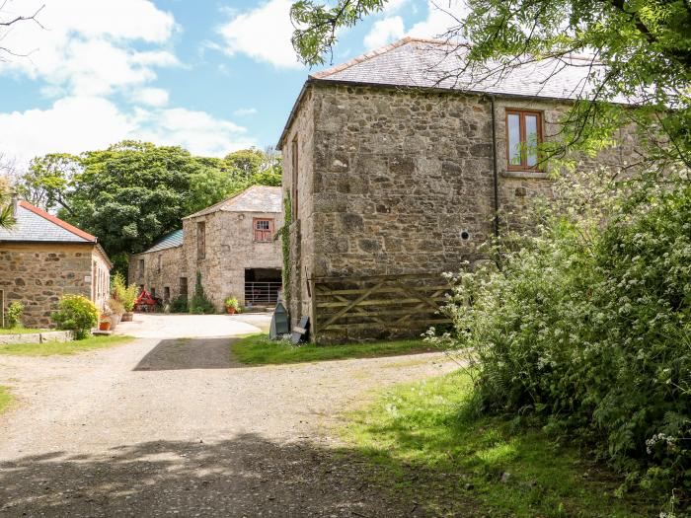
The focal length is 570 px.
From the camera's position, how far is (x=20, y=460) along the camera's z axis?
5016mm

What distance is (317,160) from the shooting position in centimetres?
1302

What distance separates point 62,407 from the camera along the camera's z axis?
24.4 feet

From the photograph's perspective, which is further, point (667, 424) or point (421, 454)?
point (421, 454)

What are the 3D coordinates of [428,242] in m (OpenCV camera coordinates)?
(1.99, -0.40, 13.57)

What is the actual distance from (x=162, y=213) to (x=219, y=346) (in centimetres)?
2741

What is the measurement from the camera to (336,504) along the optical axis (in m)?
3.92

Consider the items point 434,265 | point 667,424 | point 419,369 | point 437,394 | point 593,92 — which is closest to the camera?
point 667,424

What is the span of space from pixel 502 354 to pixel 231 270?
26.7 meters

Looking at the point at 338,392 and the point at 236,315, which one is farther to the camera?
the point at 236,315

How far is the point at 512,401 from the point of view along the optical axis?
215 inches

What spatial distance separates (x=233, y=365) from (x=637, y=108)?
8.67m

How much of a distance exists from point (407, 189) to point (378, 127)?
162cm

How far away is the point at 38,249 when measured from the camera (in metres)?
17.9

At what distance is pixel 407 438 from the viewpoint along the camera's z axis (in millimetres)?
5480

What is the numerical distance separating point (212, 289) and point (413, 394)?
2592 cm

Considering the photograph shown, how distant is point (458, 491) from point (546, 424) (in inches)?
50.5

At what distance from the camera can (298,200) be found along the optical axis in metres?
15.6

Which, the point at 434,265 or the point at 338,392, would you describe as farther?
the point at 434,265

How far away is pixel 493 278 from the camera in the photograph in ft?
20.2

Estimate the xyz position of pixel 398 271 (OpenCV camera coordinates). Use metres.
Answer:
(1.24, 0.30, 13.34)

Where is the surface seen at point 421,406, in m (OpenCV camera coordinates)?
(0.86, 1.68, 6.49)

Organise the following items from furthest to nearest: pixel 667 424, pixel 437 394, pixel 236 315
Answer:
1. pixel 236 315
2. pixel 437 394
3. pixel 667 424
